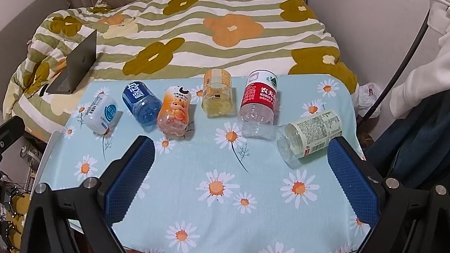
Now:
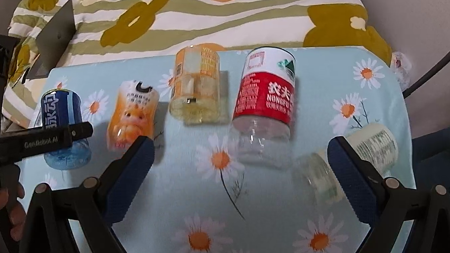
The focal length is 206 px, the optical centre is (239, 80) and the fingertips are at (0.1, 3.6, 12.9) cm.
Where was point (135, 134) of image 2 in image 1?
[180, 114]
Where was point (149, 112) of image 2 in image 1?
[186, 106]
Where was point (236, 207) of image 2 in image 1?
[242, 164]
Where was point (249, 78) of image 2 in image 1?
[250, 86]
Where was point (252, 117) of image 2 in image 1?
[251, 103]
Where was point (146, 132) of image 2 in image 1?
[185, 116]
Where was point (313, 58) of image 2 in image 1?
[290, 80]
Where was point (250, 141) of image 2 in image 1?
[250, 123]
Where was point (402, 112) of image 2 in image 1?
[350, 109]
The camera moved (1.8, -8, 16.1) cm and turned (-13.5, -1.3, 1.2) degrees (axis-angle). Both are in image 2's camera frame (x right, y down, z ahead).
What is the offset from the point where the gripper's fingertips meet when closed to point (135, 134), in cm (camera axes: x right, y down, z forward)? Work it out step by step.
In image 1: (180, 114)
Lens distortion: large, but it mostly cancels out here
Without the rotation = (180, 114) rotated by (13.5, 1.3, -1.2) degrees = (186, 66)
Parallax in y = 66 - 134 = -68 px
Pixels from centre = 66 - 80 = -14 px
Depth = (focal length * move down - pixels from centre * move ahead) / parallax = (206 * (-8) - (-14) * 16.1) / (-68) = (-1648 - (-225.4)) / (-68) = -1422.6 / (-68) = 20.9 cm
Right of the camera ~ -12.0 cm
Down from the camera ~ 6.2 cm
Offset = (right, down, depth) - fingertips = (-12.0, 6.2, 20.9) - (0.1, 3.6, 12.9) = (-12.1, 2.6, 8.0) cm
If I closed now, would that point be between the fingertips? no
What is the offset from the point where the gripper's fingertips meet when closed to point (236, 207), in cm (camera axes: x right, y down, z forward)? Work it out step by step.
In image 1: (242, 164)
Lens distortion: too large to triangulate
Estimated depth ~ 19.9 cm
Right of the camera ~ -0.3 cm
Down from the camera ~ 14.3 cm
Offset = (right, down, depth) - fingertips = (-0.3, 14.3, 19.9) - (0.1, 3.6, 12.9) = (-0.4, 10.7, 7.0) cm
If I closed now, would that point be between the fingertips? no
